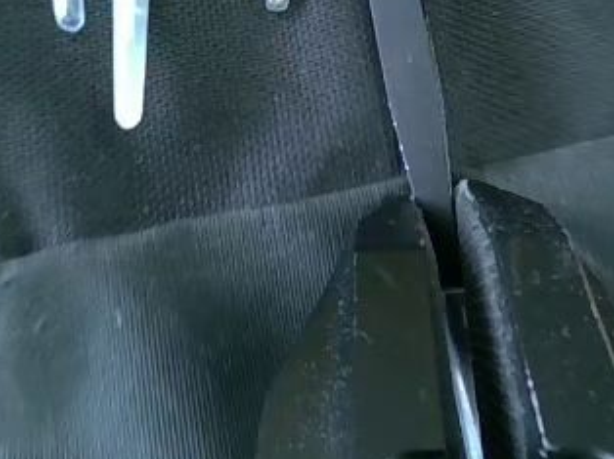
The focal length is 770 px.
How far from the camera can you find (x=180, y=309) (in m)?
0.10

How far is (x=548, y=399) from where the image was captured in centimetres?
6.1

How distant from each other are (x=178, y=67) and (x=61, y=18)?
18 millimetres

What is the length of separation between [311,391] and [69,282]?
0.159 feet

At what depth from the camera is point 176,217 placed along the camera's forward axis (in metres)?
0.10

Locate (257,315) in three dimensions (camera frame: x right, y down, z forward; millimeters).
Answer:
(-6, 11, 101)

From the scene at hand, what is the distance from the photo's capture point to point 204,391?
0.325 feet

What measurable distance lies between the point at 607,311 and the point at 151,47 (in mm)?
71

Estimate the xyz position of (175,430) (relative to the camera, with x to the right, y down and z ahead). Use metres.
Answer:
(-0.016, 0.024, 0.099)

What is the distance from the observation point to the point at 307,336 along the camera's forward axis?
0.07m

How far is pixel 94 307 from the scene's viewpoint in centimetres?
10.1

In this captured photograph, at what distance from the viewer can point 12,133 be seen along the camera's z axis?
10.7cm

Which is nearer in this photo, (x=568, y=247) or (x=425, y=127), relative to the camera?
(x=568, y=247)

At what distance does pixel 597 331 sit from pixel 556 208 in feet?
0.13

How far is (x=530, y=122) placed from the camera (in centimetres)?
10.6

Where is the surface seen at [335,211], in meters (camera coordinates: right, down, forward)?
(0.004, -0.002, 0.103)

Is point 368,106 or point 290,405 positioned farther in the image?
point 368,106

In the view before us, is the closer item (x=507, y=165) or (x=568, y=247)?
(x=568, y=247)

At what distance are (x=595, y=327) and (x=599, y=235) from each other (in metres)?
0.04

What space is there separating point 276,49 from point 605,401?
0.218 feet

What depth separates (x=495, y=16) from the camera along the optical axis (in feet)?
0.35
